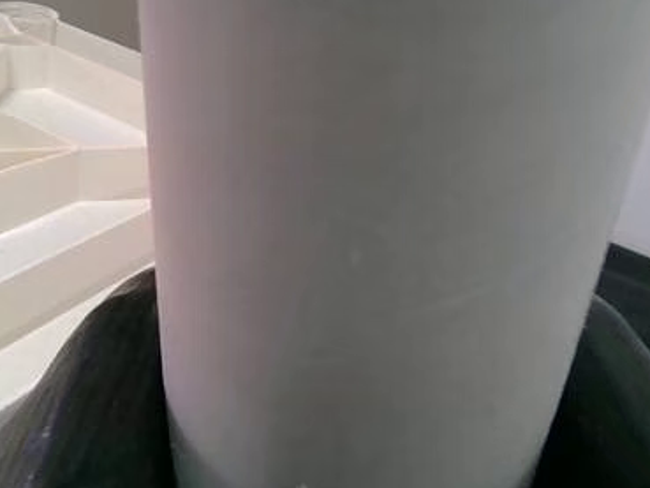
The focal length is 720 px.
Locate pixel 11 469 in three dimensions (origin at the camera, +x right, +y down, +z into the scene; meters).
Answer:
(-0.025, 0.018, 0.056)

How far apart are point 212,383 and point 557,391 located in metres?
0.029

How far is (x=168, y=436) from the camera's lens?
0.214ft

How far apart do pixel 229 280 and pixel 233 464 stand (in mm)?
17

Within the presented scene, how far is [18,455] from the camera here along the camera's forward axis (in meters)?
0.057

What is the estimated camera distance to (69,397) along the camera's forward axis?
6.1 cm

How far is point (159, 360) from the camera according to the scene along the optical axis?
66 mm

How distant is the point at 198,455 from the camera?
62 mm

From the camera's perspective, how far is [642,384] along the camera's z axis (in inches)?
2.55

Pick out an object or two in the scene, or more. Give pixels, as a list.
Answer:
- white table leg [391,159]

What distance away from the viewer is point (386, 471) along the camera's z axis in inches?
2.26

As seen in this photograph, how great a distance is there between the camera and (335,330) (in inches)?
2.09

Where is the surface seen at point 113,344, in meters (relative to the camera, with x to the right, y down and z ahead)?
(-0.020, 0.009, 0.066)
